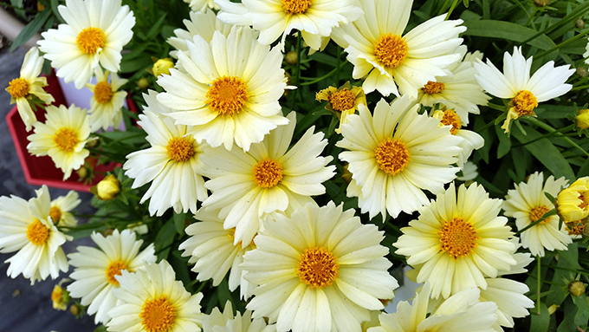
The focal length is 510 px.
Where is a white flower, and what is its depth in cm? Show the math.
Pixel: (397, 157)
Opposite edges: (341, 159), (460, 152)
Apparent size = √((460 − 341)² + (159 − 152)²) = 119 px
Actual size ≈ 4.6 cm
Depth = focal length × actual size ÷ apparent size = 510 × 4.6 ÷ 119 = 19.7 cm
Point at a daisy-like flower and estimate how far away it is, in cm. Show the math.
Pixel: (265, 178)
Opposite edges: (208, 207), (326, 145)
Apparent size = √((326 − 208)² + (207 − 145)²) = 133 px
Actual size ≈ 5.2 cm
Depth = focal length × actual size ÷ apparent size = 510 × 5.2 ÷ 133 = 19.9 cm
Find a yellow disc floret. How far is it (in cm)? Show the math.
Pixel: (457, 237)
Opposite edges: (449, 221), (467, 254)
Apparent size = √((467 − 449)² + (254 − 221)²) = 38 px
Actual size ≈ 1.6 cm
Depth = focal length × actual size ÷ apparent size = 510 × 1.6 ÷ 38 = 21.5 cm
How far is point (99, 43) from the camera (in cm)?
26.6
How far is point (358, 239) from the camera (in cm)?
18.9
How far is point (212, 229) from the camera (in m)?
0.215
